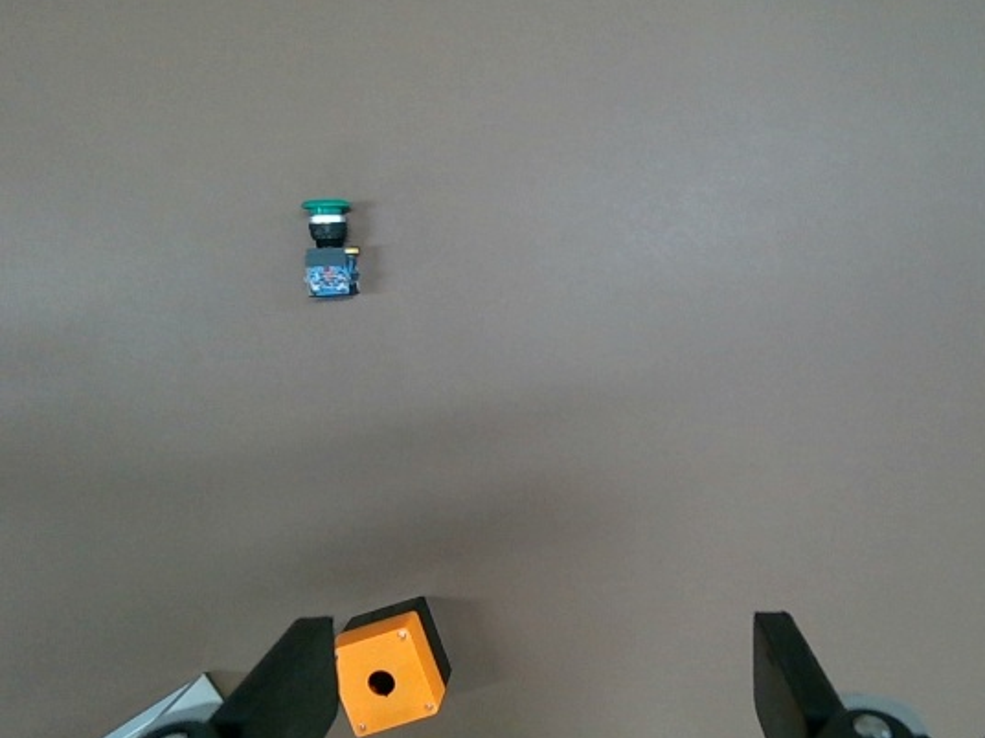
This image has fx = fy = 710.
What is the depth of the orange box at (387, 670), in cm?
56.8
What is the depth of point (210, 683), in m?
0.631
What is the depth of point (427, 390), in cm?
61.1
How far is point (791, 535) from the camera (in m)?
0.627
